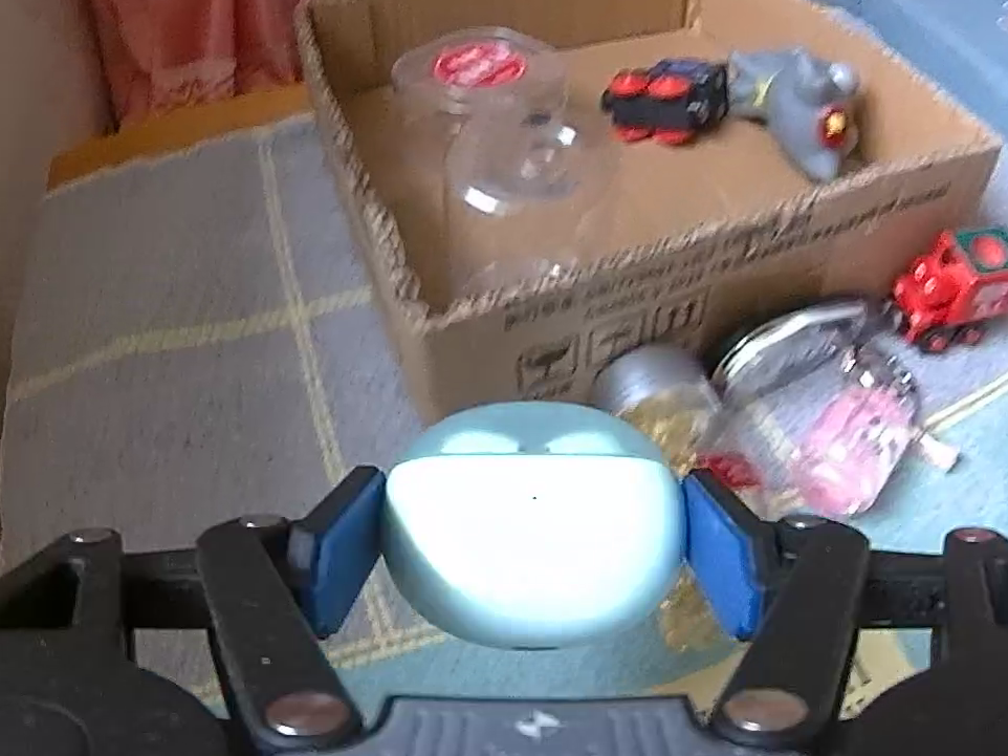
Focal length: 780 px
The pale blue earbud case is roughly five centimetres across.
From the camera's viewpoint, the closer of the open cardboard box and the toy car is the open cardboard box.
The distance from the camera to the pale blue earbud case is thirteen centimetres.
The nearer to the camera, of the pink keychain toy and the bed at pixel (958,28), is the pink keychain toy.
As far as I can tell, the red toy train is twenty-seven centimetres from the camera.
